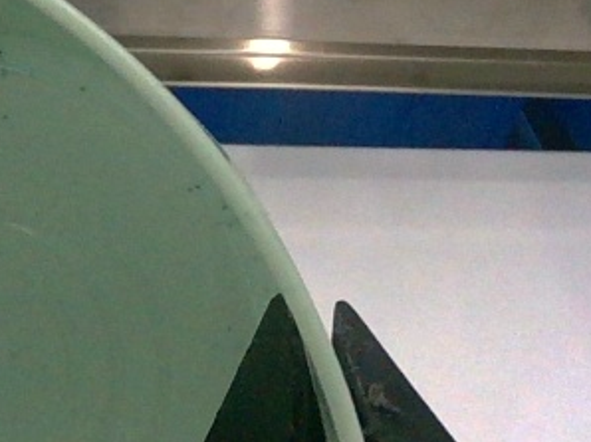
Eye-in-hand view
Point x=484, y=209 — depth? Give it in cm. Its depth is about 51.2 cm.
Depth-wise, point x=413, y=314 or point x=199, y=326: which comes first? Closer: point x=199, y=326
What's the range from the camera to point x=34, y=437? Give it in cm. I'd say 11.4 cm.
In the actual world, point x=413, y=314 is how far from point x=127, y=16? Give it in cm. Looks like 22.5 cm.
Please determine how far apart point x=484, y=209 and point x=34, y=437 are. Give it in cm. I'd say 43.0 cm.
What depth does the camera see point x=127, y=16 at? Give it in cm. 38.9 cm or so.
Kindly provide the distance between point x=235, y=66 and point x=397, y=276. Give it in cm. Around 15.5 cm.
